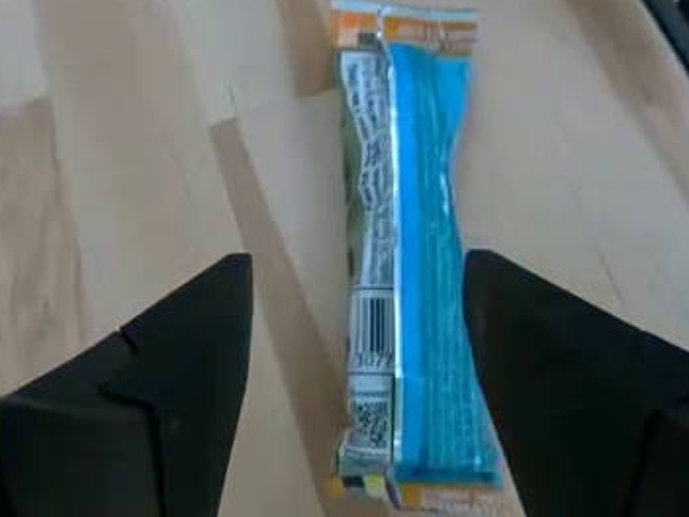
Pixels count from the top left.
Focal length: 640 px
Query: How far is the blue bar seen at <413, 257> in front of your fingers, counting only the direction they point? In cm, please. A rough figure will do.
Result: 4 centimeters
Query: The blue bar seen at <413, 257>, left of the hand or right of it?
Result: Right
